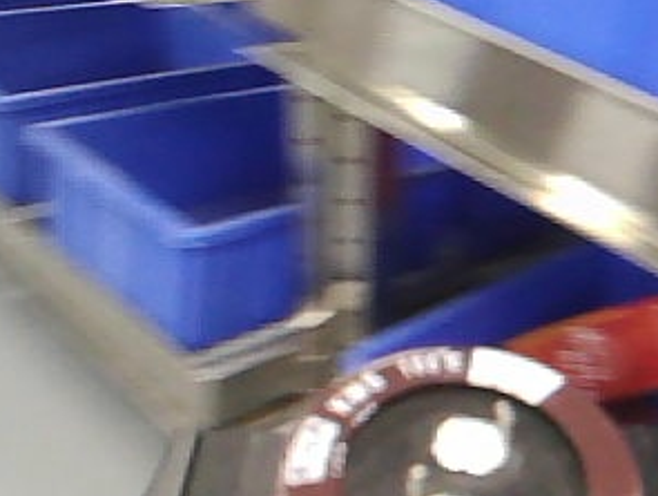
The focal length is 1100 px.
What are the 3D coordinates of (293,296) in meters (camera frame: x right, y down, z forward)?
(-0.040, 0.056, 1.297)

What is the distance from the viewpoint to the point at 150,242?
4.169 ft

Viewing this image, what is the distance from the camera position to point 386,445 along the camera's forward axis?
10.1 cm

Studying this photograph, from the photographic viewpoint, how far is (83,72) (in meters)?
1.837

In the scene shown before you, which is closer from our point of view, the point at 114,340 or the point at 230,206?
the point at 114,340

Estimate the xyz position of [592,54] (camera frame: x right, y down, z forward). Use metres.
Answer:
(0.169, -0.124, 0.695)

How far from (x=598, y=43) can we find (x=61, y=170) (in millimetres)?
868

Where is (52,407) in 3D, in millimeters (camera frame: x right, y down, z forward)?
(-410, 238, 1728)

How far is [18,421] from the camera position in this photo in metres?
1.706

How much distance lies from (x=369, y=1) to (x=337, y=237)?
37.3 cm

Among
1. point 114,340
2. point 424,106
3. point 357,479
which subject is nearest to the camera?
point 357,479

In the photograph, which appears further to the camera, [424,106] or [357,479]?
[424,106]

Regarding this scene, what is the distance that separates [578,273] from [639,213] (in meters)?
0.705

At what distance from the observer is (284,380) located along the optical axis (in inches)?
50.12

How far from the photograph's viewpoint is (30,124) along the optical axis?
4.921 ft

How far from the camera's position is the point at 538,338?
1.249 meters

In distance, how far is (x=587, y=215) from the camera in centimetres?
65.3

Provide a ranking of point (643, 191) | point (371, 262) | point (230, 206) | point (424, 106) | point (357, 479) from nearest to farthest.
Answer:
point (357, 479)
point (643, 191)
point (424, 106)
point (371, 262)
point (230, 206)

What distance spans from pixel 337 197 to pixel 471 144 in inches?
14.41

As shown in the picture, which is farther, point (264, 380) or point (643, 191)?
point (264, 380)

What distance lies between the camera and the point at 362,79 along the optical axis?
0.814 metres

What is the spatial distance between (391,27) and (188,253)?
1.697 ft

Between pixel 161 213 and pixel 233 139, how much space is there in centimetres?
38.0
